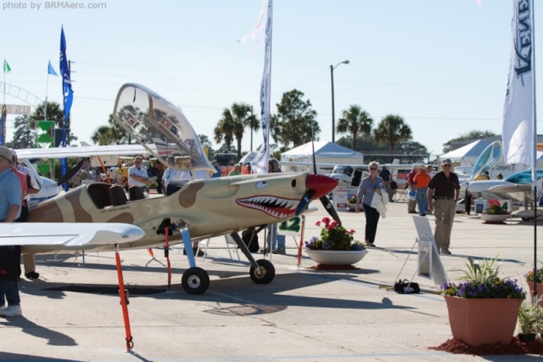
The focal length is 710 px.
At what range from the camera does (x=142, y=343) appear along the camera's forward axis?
6371 millimetres

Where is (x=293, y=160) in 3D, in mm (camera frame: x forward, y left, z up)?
(49562, -1578, 1459)

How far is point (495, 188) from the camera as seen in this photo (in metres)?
25.3

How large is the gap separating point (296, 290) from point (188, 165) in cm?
242

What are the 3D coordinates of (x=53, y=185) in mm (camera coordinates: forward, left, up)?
(16875, 5199, -111)

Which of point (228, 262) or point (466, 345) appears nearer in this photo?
point (466, 345)

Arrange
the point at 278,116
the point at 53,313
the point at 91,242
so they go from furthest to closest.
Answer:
the point at 278,116, the point at 53,313, the point at 91,242

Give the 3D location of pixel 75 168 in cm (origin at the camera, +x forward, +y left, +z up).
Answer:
(1181, 327, 21)

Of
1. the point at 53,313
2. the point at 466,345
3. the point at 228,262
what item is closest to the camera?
the point at 466,345

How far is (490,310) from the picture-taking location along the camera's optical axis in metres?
6.12

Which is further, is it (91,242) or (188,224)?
(188,224)

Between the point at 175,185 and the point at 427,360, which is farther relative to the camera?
the point at 175,185

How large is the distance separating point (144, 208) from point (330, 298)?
2.97 metres

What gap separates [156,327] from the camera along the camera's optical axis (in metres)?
7.14

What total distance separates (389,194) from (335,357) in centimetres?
3125

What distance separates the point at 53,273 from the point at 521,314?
7614 millimetres

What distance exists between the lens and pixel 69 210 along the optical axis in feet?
34.4

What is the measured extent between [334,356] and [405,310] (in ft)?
8.17

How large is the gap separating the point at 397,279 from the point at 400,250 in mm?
4672

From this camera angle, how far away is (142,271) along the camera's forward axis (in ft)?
38.5

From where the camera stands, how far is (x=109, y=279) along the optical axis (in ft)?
35.5

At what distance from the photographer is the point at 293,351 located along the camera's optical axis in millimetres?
6160

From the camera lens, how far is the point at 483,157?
101ft
